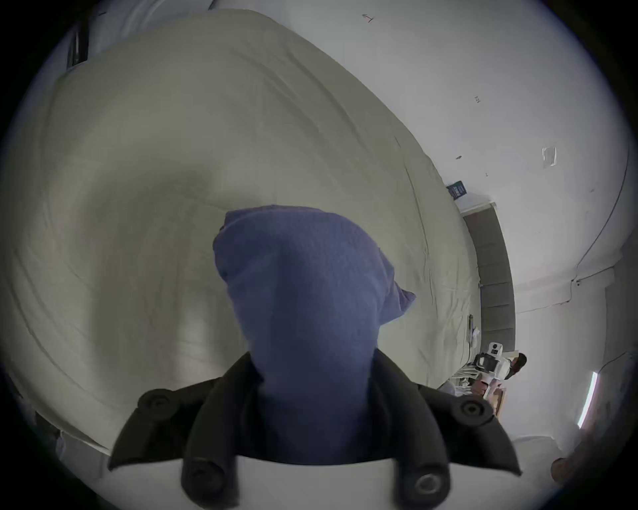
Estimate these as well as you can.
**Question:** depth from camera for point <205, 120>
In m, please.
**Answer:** I'd estimate 0.151 meters.

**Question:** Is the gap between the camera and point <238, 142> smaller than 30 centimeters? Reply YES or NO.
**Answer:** YES

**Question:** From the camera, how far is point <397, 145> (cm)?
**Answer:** The camera is 52.4 centimeters from point <397, 145>.

